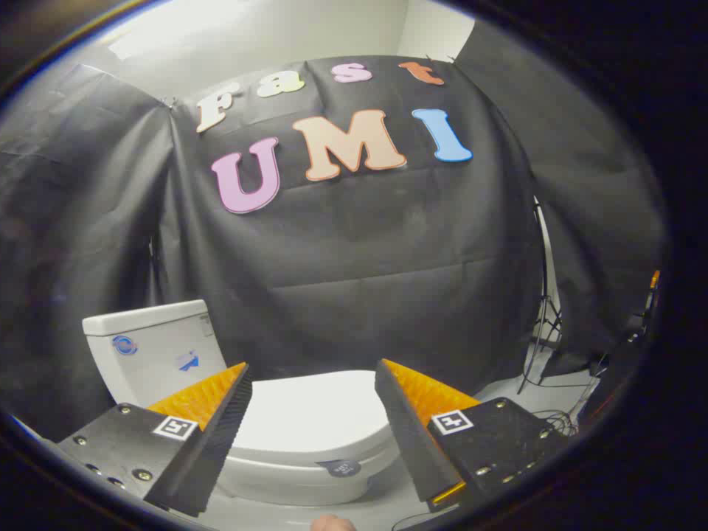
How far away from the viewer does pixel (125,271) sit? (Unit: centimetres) 51.1
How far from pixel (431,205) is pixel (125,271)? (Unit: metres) 1.011
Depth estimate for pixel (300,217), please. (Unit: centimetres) 73.5
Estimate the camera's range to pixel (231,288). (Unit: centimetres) 74.5
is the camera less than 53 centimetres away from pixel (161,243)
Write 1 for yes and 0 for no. 0
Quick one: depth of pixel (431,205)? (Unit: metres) 0.713
